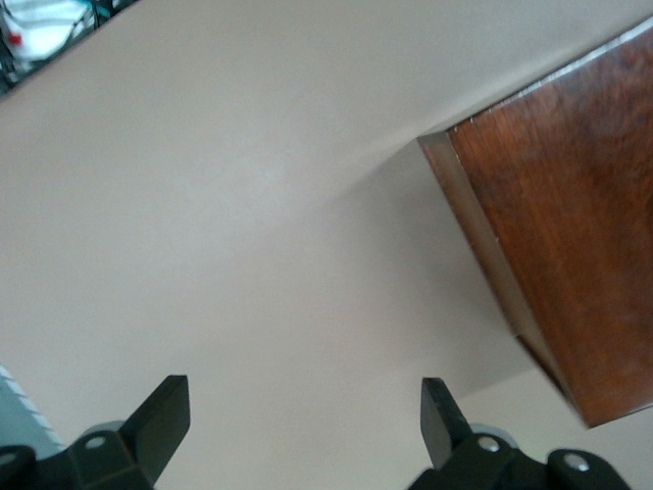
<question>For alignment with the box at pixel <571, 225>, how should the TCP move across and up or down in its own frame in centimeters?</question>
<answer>23.5 cm to the right and 6.7 cm up</answer>
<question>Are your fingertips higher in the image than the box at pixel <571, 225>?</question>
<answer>no</answer>
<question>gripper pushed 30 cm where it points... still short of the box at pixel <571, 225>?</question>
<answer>no</answer>
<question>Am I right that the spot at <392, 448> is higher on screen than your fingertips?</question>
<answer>no</answer>
